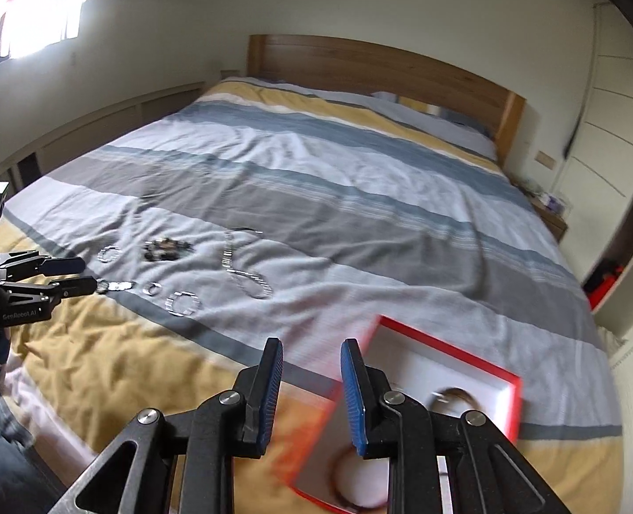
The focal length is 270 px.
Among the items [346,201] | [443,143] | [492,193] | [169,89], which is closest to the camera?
[346,201]

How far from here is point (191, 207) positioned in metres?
0.463

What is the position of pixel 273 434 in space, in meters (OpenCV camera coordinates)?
(-0.040, 0.164, 0.212)

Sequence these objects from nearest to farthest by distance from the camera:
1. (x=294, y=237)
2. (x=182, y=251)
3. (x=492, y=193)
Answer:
(x=182, y=251) < (x=294, y=237) < (x=492, y=193)

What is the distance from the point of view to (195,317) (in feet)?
0.957

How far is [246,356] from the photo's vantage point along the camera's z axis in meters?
0.271

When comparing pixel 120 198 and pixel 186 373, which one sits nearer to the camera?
pixel 186 373

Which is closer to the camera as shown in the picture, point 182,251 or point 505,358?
point 505,358

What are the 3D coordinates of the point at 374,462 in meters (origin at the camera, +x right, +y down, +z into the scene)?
(0.058, 0.196, 0.202)

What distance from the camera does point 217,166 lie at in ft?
2.008

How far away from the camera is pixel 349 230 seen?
469mm

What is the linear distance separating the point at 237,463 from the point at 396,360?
0.205m

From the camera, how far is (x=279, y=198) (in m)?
0.520

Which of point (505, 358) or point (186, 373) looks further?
point (505, 358)

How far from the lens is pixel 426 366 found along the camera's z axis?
0.934 feet

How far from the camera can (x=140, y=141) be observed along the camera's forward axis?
0.746m

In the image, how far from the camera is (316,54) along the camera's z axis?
141.2 centimetres

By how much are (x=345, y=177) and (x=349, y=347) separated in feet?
1.917

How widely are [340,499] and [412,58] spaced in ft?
6.190

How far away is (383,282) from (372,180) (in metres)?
0.363

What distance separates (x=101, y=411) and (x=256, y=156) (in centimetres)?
66.6

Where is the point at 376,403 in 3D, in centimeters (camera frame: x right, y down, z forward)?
(1.9, 4.6, 7.6)

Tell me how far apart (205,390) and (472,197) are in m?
0.817
